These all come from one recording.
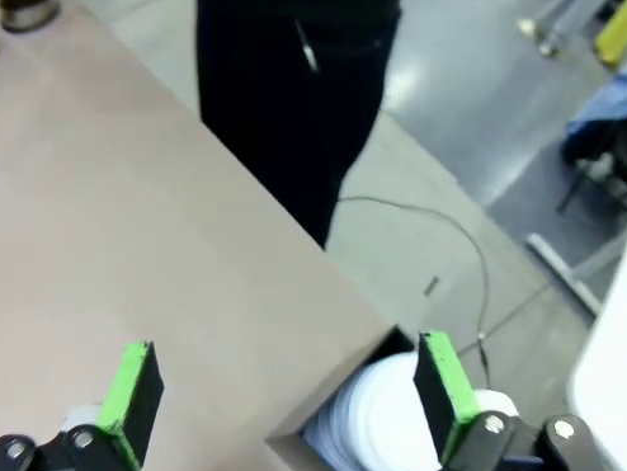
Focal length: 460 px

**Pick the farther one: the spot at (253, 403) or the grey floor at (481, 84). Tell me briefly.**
The grey floor at (481, 84), by depth.

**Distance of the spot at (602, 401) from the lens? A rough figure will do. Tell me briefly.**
52 cm or so.

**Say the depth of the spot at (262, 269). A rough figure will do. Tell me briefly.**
About 48 cm.

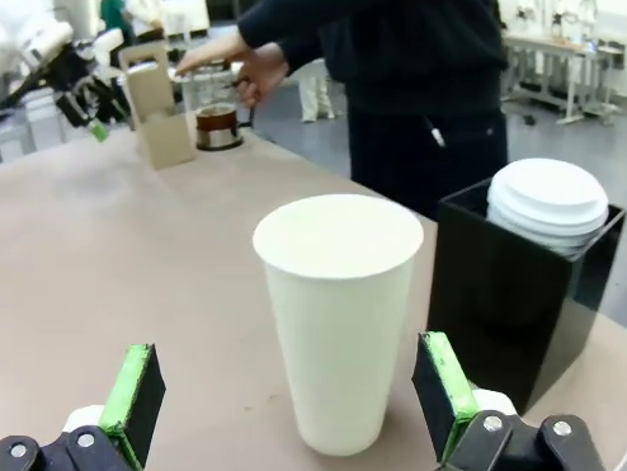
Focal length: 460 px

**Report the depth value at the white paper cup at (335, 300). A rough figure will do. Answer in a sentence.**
I'd estimate 21 cm.

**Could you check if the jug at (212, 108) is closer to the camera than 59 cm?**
No.

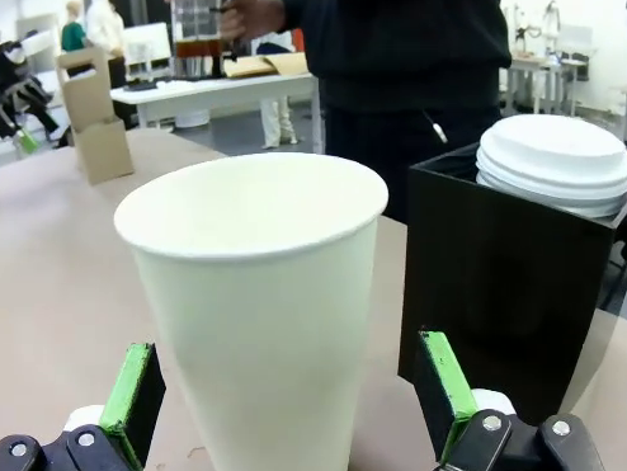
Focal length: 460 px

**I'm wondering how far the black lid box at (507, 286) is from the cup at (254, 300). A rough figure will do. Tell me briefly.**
14 cm

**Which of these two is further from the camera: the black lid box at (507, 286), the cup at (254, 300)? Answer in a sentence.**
That would be the black lid box.

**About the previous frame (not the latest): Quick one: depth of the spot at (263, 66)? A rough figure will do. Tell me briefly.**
Depth: 86 cm.

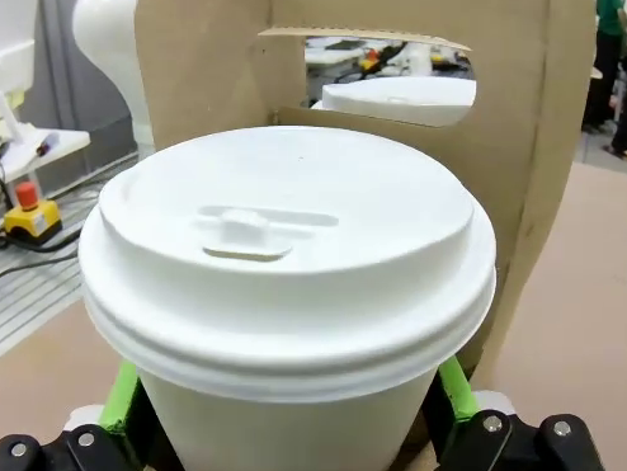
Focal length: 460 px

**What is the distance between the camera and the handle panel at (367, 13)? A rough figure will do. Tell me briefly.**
Approximately 13 cm.

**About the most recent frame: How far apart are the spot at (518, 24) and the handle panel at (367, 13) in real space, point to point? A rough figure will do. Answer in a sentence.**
I'd say 5 cm.

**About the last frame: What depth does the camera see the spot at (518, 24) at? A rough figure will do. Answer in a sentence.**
It's roughly 11 cm from the lens.

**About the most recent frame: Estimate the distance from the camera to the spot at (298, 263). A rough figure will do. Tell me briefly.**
Roughly 6 cm from the viewpoint.

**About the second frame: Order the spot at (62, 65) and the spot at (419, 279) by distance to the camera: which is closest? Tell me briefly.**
The spot at (419, 279), it seems.

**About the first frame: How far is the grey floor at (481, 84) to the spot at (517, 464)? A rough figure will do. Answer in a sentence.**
They're about 256 cm apart.

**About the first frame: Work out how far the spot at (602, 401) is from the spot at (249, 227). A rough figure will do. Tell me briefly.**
Straight line: 52 cm.

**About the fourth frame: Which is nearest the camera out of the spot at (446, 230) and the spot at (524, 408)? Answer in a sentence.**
The spot at (446, 230) is closest.

